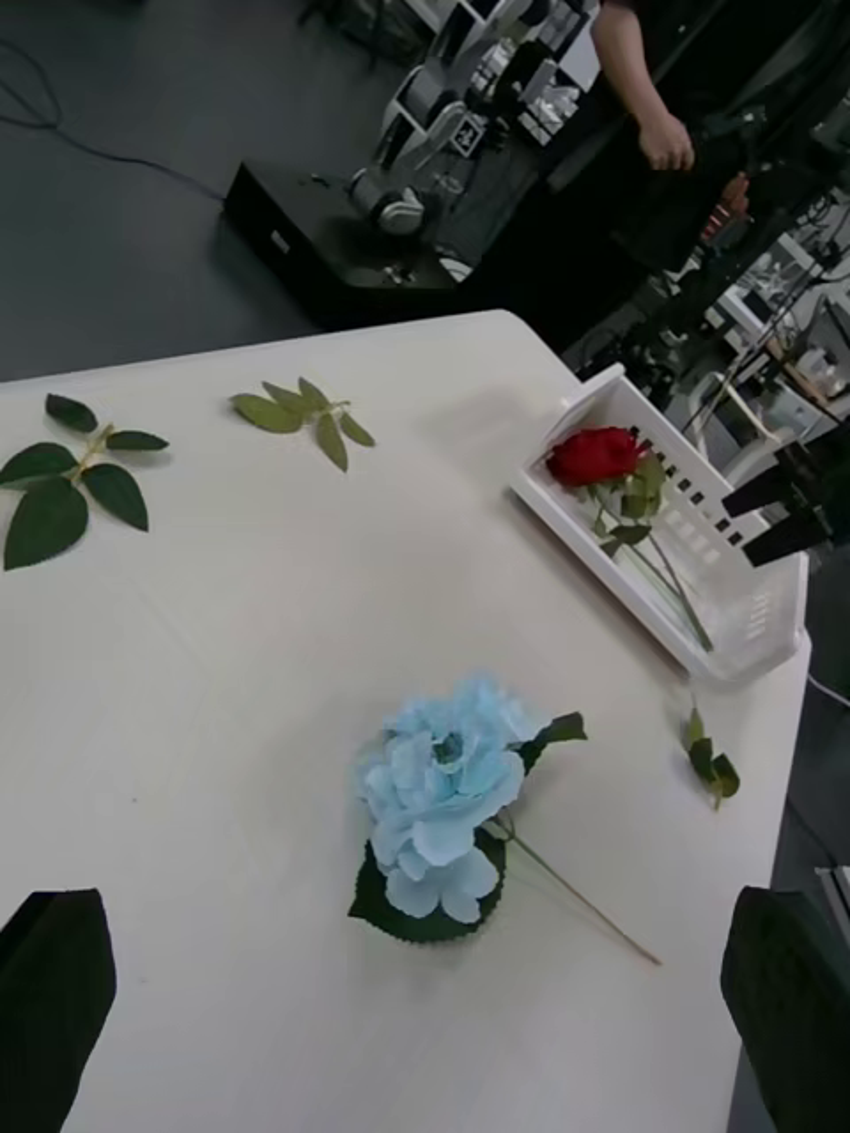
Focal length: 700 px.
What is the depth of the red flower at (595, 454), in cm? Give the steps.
True size ≈ 6.9 cm
Opposite edges: (590, 429), (601, 483)
Size in the image = sqrt((601 - 590)^2 + (483 - 429)^2) = 55 px
Distance = focal length * true size / size in the image = 700 * 6.9 / 55 = 87.8 cm
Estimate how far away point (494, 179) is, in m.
3.349
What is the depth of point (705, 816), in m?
0.662
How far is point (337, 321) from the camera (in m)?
2.204
